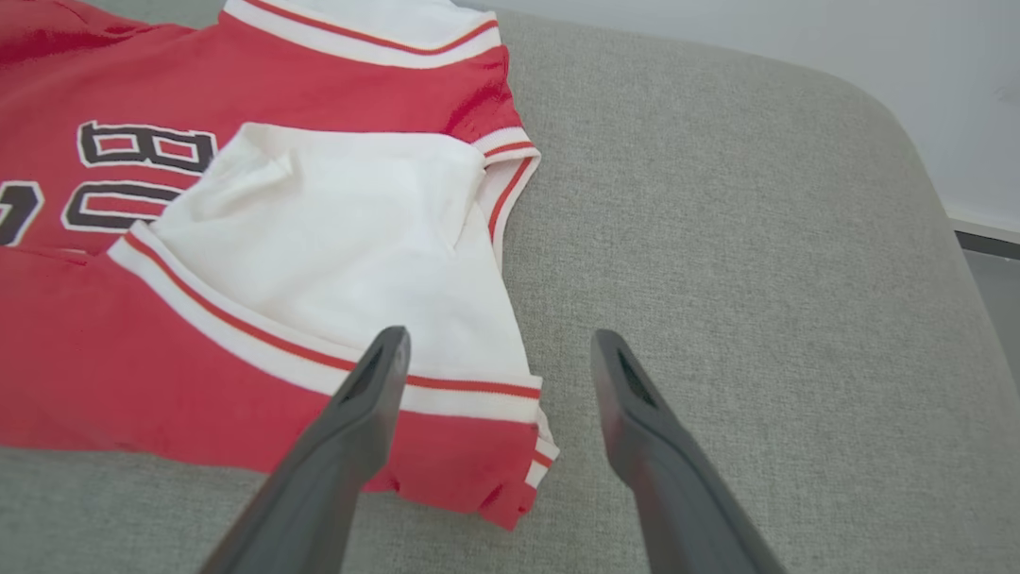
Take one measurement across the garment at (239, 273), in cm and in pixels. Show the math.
True span ≈ 13.4 cm
Edge pixels: (210, 464), (263, 125)
Span in the image = √((263 - 210)² + (464 - 125)²) = 343 px
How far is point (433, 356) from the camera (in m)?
0.156
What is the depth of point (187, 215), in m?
0.163
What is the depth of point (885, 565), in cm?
17.8
